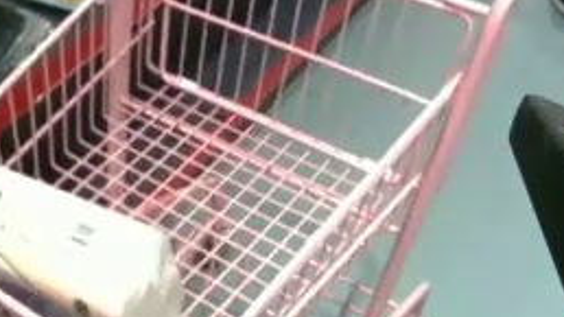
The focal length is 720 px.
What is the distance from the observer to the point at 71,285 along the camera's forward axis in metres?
0.491

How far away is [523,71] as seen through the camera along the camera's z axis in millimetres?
1640

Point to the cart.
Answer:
[353,38]

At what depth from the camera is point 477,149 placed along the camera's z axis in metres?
1.500

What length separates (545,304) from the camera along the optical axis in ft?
4.296

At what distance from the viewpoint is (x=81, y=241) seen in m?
0.498

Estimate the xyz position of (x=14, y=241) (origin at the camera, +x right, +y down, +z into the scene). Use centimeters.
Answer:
(-19.8, 6.2, 50.6)

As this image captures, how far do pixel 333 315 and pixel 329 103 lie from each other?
54.2cm

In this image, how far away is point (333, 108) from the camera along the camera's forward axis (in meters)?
1.625

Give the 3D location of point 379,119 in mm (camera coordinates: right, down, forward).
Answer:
(204, -84, 1610)

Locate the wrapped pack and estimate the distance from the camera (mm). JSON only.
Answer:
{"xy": [55, 261], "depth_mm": 495}

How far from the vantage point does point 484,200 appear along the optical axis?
1.429 meters

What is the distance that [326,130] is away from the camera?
1577 millimetres
